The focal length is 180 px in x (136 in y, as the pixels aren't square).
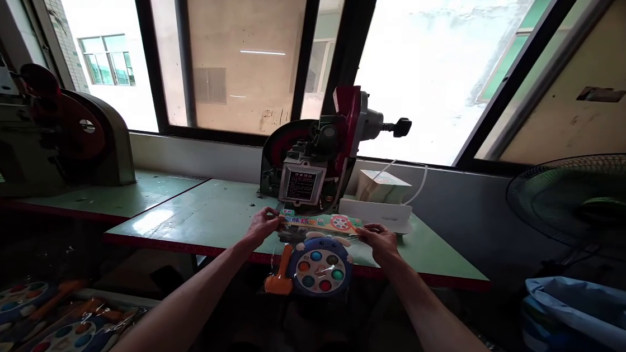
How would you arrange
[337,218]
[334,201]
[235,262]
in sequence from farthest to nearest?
[337,218] → [334,201] → [235,262]

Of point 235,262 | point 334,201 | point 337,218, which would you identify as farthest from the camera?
point 337,218

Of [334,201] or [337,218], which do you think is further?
[337,218]

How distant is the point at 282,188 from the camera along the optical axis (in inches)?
16.27

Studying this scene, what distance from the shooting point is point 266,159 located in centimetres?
73.6

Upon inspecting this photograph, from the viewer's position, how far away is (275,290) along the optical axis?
381mm

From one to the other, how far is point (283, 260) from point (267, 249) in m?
0.062

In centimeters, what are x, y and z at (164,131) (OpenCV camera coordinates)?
(-96.7, -39.0, 107.1)

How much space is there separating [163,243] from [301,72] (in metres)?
1.045

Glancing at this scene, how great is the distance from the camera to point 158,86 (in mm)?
934

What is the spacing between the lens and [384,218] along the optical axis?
0.640 meters

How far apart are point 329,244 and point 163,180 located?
3.320 ft

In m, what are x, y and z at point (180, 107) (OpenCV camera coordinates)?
(-0.771, -0.533, 0.961)

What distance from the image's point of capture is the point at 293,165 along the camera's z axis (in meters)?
0.387

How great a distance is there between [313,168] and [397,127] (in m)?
0.241

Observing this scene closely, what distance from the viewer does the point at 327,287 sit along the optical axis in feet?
1.333

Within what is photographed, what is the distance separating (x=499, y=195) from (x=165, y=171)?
193.5cm

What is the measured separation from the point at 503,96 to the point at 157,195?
169.1 centimetres

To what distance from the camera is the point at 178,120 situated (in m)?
1.007

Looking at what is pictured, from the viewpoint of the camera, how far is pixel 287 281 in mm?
395

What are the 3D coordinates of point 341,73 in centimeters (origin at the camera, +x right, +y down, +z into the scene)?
(12.9, -63.0, 81.8)

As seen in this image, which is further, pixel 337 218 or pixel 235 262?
pixel 337 218
